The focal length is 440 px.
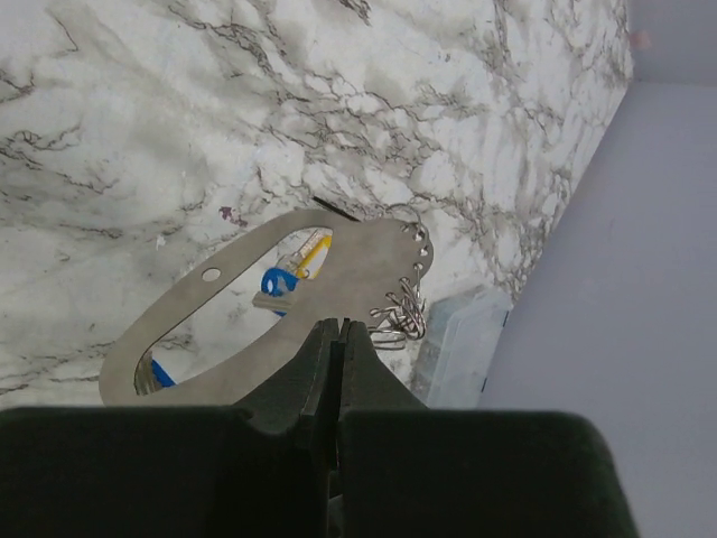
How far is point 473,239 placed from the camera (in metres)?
0.556

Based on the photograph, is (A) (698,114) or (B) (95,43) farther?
(A) (698,114)

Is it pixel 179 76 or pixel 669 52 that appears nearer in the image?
pixel 179 76

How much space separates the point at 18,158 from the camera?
0.673 feet

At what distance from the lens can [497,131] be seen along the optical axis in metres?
0.499

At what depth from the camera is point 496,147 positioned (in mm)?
510

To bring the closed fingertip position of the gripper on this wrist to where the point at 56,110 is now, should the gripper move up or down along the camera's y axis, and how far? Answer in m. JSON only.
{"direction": "up", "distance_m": 0.098}

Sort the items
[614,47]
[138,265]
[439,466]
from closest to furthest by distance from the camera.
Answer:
[439,466] < [138,265] < [614,47]

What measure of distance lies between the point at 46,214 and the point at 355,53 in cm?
22.5

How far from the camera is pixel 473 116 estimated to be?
1.484 ft

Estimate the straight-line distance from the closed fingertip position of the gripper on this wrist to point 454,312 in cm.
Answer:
39.9

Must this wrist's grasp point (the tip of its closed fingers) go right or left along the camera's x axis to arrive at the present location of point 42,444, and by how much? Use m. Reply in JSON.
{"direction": "left", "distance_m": 0.017}

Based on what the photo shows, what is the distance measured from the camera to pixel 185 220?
0.907 feet

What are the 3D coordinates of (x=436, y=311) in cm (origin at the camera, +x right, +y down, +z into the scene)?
(9.2, 4.5, 54.7)

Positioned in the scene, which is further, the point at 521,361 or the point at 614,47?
the point at 521,361

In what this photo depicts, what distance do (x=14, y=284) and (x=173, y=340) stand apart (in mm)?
102

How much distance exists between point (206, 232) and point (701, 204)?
737mm

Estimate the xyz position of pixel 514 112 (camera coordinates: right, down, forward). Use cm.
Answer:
(17.7, -18.8, 50.8)

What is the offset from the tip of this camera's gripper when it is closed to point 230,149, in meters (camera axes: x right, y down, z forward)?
(-0.077, -0.098, 0.130)

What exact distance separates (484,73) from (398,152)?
137 mm

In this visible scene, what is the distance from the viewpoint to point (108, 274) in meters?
0.256

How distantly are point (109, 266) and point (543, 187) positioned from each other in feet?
1.936

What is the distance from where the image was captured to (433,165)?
0.437 meters

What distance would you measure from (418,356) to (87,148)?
448 mm

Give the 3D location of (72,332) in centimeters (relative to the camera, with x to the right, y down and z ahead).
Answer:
(-16.9, 3.4, 25.4)

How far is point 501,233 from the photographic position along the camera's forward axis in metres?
0.608

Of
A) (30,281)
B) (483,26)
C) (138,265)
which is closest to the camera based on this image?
(30,281)
